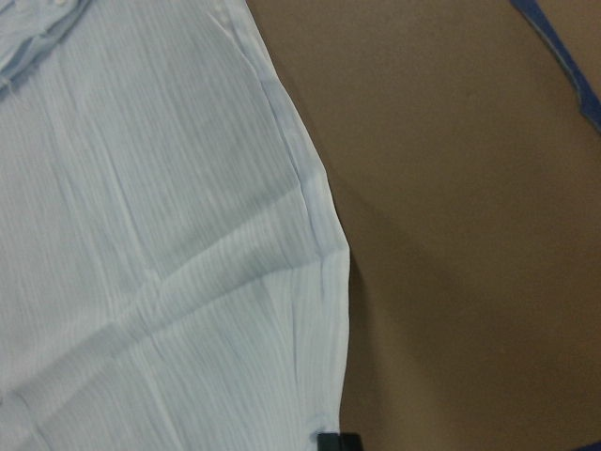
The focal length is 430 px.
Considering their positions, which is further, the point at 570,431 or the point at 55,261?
the point at 55,261

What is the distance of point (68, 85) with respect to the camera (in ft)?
0.996

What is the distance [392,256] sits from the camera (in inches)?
8.98

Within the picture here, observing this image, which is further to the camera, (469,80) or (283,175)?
(283,175)

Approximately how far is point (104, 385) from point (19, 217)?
137 millimetres

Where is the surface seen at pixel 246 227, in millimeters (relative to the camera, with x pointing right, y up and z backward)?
(-32, -2, -253)

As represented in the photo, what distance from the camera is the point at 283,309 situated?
0.243m

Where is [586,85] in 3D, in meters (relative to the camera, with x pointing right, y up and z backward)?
(0.135, 0.065, -0.204)

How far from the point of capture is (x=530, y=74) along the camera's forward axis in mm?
213

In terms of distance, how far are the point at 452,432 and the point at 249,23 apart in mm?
249

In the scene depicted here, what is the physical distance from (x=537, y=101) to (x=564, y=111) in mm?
13

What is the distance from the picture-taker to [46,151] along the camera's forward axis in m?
0.307

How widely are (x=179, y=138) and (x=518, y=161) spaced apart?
7.62 inches

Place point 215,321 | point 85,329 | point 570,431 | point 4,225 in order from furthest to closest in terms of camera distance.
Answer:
point 4,225 > point 85,329 > point 215,321 > point 570,431

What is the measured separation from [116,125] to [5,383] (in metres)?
0.198

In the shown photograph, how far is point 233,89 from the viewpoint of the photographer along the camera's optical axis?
26.1 centimetres

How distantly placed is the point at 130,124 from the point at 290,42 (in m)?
0.118

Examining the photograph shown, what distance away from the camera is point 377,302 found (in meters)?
0.229

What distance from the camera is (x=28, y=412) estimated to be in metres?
0.298

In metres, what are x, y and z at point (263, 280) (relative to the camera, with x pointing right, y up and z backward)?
(-0.022, -0.032, -0.248)

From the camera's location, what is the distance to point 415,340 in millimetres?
222

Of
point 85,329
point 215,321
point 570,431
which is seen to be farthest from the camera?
point 85,329

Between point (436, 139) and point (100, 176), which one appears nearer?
point (436, 139)
